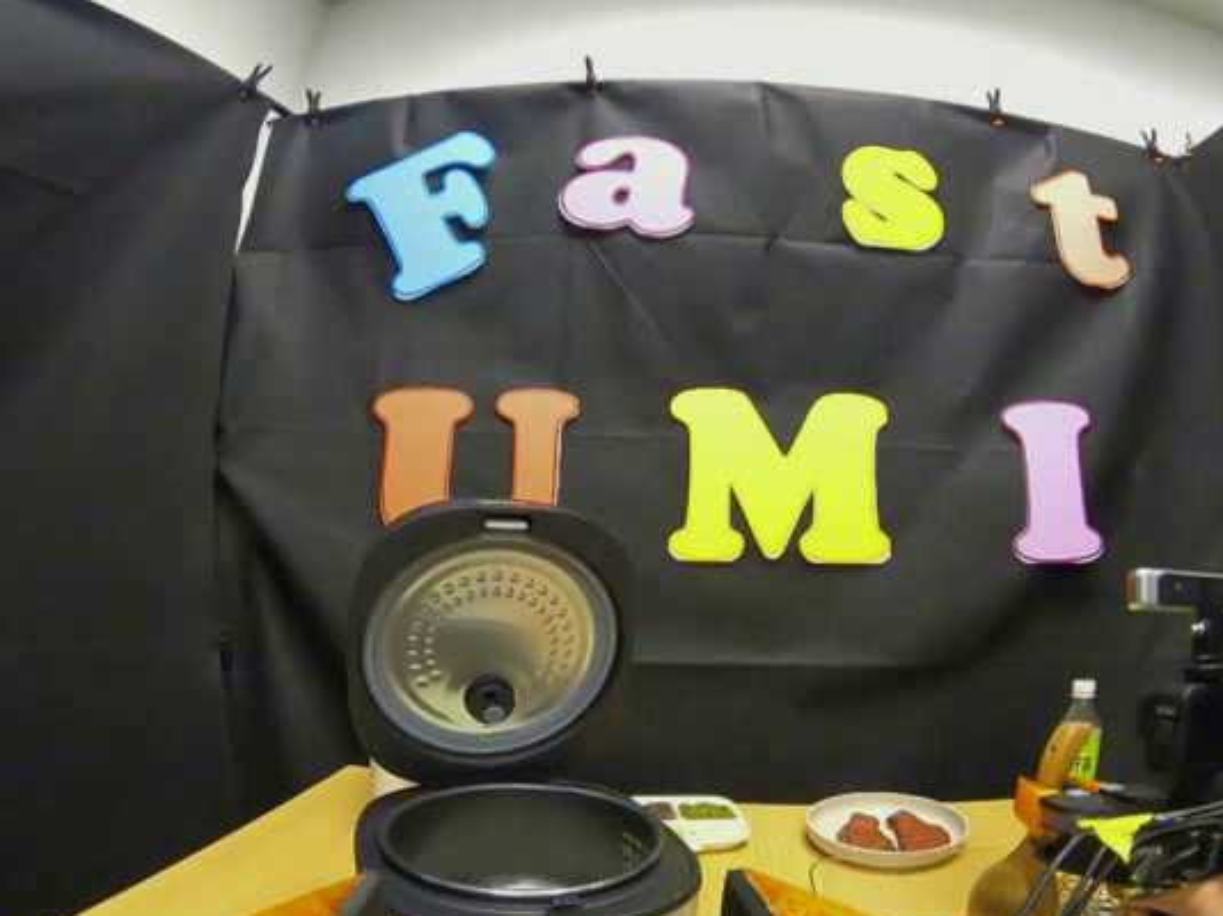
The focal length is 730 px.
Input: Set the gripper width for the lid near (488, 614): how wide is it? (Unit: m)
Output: 0.195 m
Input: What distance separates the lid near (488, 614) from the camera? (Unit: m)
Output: 0.521 m
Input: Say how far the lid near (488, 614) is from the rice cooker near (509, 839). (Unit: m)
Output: 0.188 m
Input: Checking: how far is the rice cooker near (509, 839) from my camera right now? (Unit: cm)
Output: 49.7 cm
